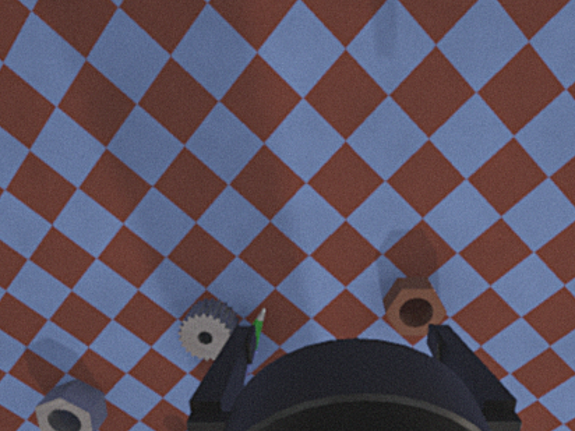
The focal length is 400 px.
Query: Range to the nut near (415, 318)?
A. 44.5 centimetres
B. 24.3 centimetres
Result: B. 24.3 centimetres
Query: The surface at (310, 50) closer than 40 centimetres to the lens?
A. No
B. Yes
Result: B. Yes
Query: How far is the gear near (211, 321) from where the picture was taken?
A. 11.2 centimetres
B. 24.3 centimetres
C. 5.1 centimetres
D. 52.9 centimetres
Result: B. 24.3 centimetres
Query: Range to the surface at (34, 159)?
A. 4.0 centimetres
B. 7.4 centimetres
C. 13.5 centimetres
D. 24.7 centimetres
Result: D. 24.7 centimetres
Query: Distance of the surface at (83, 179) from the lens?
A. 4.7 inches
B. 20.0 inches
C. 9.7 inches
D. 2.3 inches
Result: C. 9.7 inches
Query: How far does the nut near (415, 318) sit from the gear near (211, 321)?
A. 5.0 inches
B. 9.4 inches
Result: A. 5.0 inches
